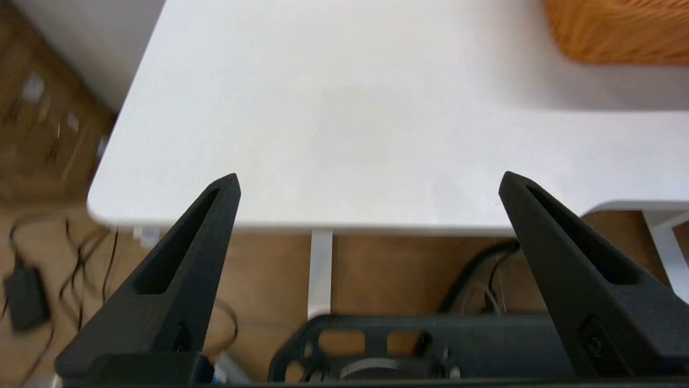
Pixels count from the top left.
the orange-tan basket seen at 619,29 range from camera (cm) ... 29
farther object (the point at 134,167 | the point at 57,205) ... point at 57,205
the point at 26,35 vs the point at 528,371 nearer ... point at 528,371
